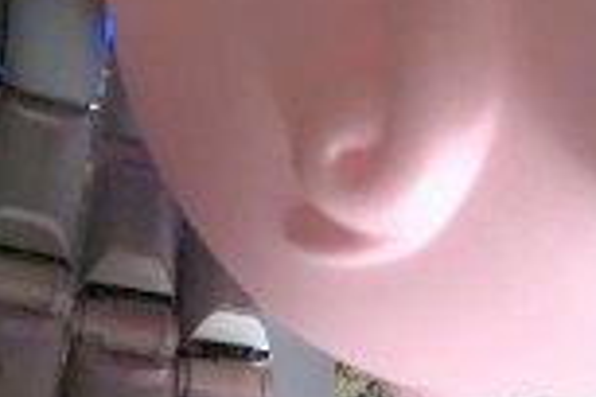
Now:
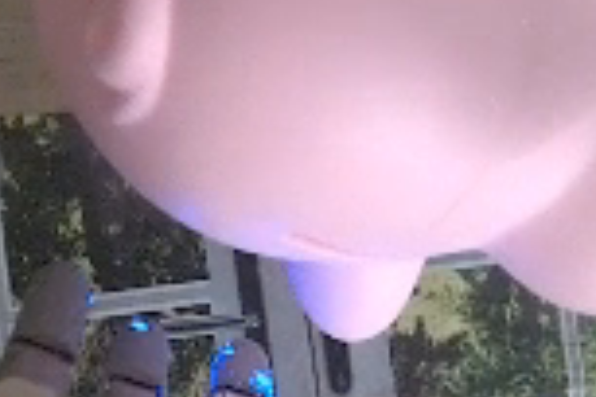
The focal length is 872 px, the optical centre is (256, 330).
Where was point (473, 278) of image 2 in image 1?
hidden
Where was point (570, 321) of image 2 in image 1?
hidden
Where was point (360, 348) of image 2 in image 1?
hidden
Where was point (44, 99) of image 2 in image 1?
out of view
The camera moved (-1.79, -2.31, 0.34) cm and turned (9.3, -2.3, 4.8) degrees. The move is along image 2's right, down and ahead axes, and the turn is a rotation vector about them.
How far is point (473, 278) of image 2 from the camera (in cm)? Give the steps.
In image 1: hidden, so can't triangulate
Estimated depth ≈ 52.5 cm
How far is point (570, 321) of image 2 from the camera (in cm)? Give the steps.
In image 1: hidden, so can't triangulate
Estimated depth ≈ 53.3 cm
